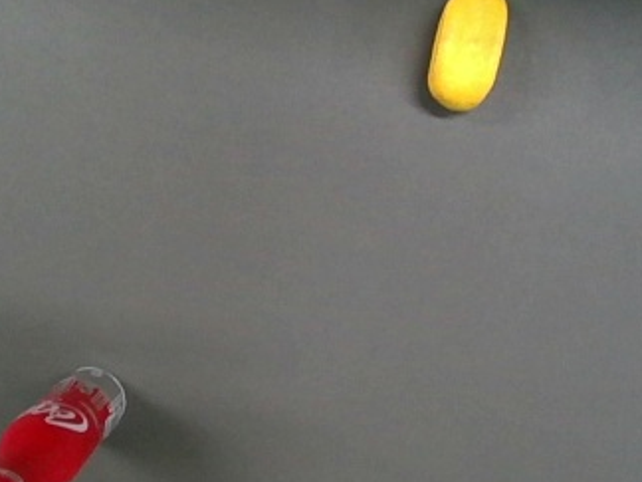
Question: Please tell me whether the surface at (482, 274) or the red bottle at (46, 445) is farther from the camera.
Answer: the surface at (482, 274)

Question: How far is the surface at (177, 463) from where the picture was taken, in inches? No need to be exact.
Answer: 23 inches

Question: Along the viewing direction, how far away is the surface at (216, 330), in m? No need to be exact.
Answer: 0.58 meters

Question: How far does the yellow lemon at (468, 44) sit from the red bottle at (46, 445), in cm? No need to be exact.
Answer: 37 centimeters

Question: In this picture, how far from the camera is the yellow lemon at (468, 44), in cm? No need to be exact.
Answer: 52 centimeters

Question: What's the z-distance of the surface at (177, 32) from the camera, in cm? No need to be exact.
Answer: 55 centimeters

